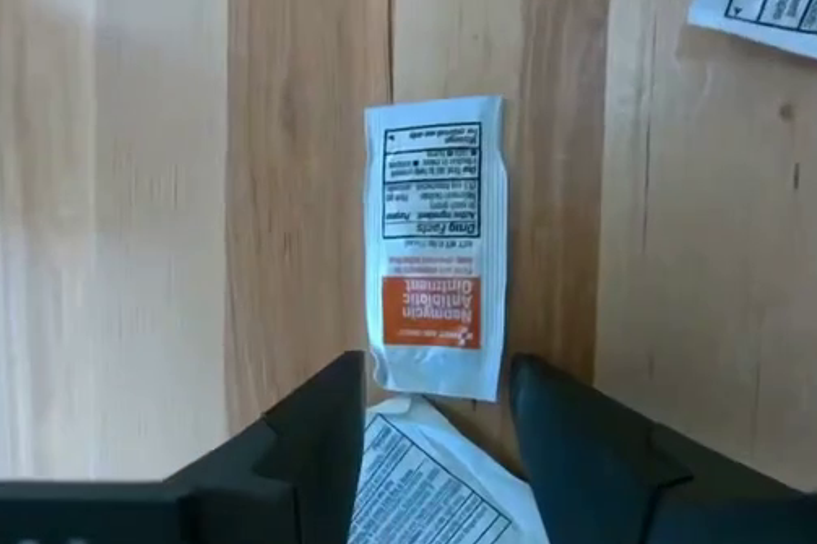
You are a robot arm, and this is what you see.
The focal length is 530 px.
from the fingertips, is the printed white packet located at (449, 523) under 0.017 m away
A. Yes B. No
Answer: B
